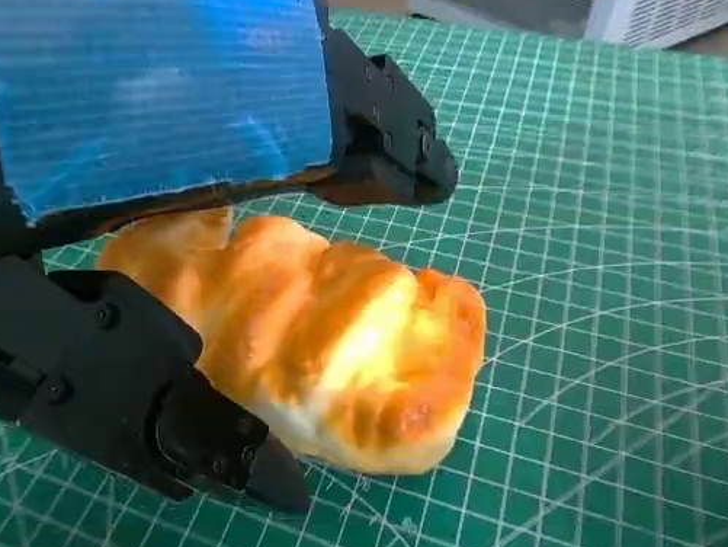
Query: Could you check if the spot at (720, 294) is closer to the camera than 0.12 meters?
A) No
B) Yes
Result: A
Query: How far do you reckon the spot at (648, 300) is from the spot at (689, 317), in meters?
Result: 0.013 meters
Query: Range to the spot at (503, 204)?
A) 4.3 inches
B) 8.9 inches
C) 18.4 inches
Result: B
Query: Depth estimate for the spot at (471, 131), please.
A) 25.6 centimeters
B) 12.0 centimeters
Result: A
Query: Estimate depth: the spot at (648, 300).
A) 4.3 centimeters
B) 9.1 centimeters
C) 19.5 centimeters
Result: C
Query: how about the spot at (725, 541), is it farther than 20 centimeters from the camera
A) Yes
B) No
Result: B
